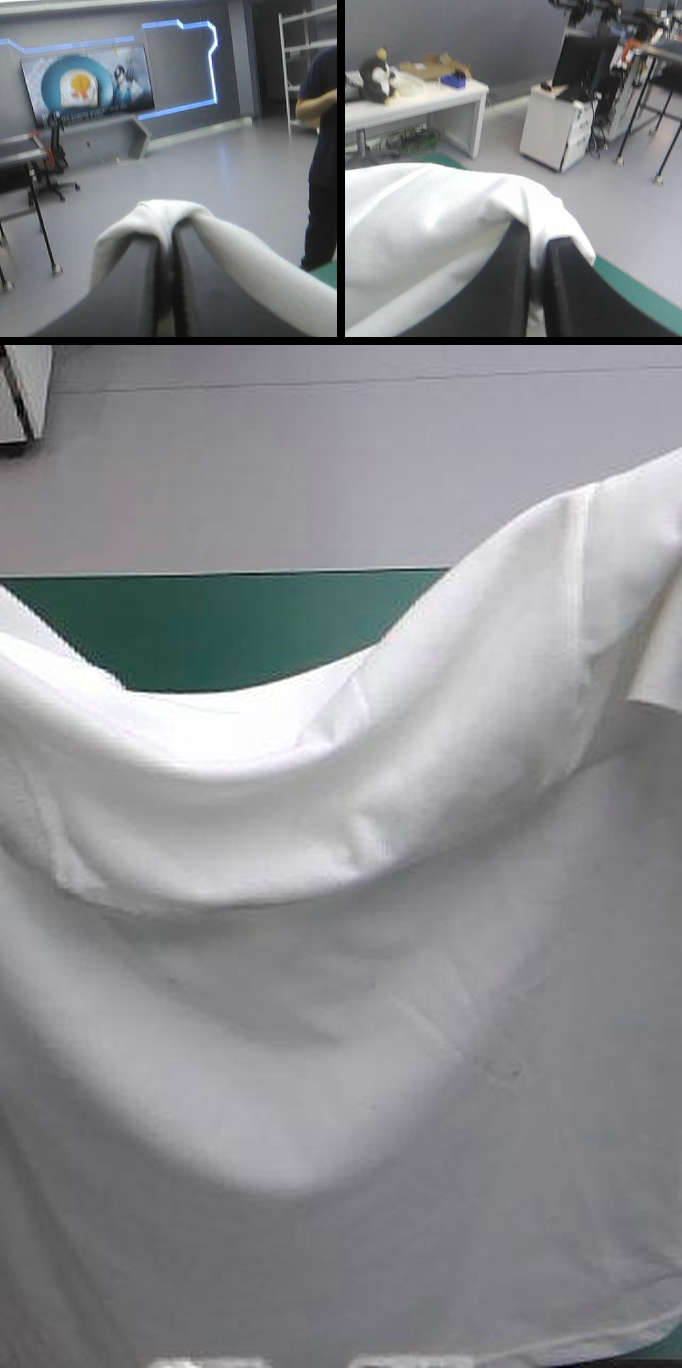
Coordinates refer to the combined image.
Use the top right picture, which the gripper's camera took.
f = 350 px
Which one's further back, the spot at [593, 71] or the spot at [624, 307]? the spot at [593, 71]
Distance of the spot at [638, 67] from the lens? approximately 2143 mm
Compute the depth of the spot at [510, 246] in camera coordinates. approximately 97 mm
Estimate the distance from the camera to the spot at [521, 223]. approximately 112 mm
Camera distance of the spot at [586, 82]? approximately 1867 mm
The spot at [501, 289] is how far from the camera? approximately 78 mm
